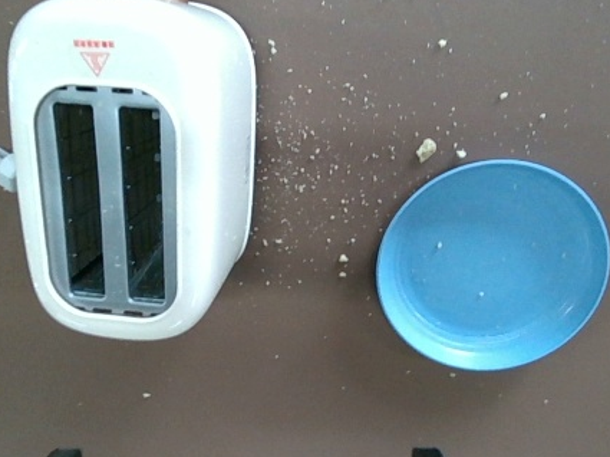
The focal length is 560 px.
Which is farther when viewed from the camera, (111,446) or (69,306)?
(111,446)

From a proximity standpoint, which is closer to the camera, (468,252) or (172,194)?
(172,194)

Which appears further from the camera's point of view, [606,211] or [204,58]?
[606,211]

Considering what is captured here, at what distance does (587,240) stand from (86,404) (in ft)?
1.72

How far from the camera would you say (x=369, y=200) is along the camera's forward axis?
0.50 m

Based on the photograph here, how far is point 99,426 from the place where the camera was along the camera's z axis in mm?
596

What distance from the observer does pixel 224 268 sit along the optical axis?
41.1cm

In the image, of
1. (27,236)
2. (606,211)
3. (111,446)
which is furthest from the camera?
(111,446)

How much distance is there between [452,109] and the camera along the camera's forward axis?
47.1 centimetres

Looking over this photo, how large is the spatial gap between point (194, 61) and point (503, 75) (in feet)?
0.87

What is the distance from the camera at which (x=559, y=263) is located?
0.50 m

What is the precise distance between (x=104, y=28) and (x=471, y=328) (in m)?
0.40

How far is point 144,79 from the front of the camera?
0.32 meters

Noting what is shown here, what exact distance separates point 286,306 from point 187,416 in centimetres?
17.2

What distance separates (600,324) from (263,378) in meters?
0.33

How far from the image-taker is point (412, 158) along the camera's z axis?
1.593ft

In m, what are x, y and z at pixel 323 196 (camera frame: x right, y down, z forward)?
(0.016, -0.029, 0.500)

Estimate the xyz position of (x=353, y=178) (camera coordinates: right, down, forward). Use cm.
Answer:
(4.3, -4.3, 49.4)

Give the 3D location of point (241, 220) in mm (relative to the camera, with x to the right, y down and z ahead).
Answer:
(-53, -6, 461)

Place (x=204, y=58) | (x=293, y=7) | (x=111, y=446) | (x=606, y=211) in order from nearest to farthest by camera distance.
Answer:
(x=204, y=58) → (x=293, y=7) → (x=606, y=211) → (x=111, y=446)

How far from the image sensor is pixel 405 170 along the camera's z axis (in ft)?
1.60

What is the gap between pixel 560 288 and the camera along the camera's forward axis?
19.85 inches

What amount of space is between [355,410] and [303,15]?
0.38m
